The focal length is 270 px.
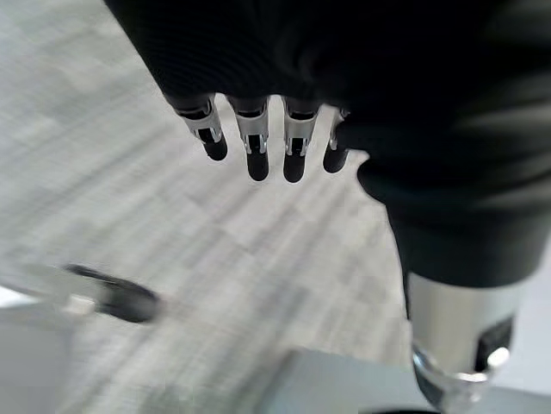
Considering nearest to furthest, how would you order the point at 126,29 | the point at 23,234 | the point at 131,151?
the point at 126,29, the point at 23,234, the point at 131,151

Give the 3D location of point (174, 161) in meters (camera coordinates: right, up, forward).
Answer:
(-0.246, 0.141, 0.619)

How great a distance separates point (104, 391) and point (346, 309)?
582mm

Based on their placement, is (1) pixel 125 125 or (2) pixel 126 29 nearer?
(2) pixel 126 29

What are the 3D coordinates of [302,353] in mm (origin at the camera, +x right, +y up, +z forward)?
(45, -279, 582)

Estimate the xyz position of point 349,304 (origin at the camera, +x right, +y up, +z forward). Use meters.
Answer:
(0.196, -0.235, 0.784)

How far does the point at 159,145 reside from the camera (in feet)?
2.00

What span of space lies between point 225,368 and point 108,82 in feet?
2.19

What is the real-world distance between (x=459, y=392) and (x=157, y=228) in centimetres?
57.9

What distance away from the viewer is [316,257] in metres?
0.76

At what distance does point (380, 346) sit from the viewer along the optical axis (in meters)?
0.81

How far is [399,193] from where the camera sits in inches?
2.41

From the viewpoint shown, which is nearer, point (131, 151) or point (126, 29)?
point (126, 29)

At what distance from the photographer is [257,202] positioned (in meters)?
0.70

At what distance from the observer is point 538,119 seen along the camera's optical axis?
45 mm

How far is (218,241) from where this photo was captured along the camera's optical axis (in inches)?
24.61

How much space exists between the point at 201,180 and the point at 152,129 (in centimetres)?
15.3

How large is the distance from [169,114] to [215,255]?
1.154 ft

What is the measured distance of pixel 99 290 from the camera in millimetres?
445

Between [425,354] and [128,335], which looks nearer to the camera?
[425,354]

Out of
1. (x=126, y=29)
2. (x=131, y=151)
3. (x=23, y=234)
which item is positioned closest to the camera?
(x=126, y=29)

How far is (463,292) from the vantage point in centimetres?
6.3

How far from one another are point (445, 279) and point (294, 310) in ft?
2.16
